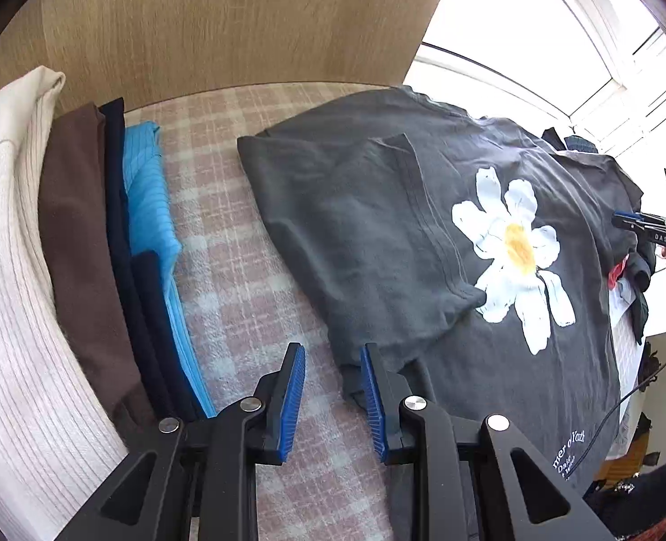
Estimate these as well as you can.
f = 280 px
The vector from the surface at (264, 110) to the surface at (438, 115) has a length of 18.6 cm.
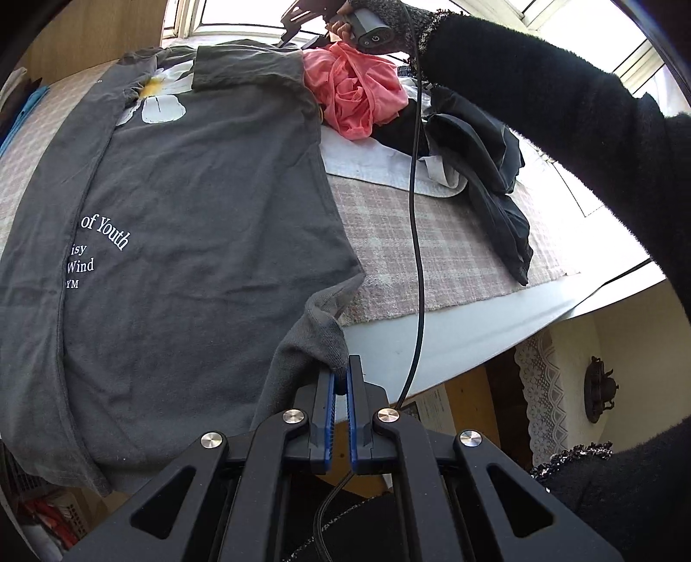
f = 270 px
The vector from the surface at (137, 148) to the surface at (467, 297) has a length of 37.8 cm.
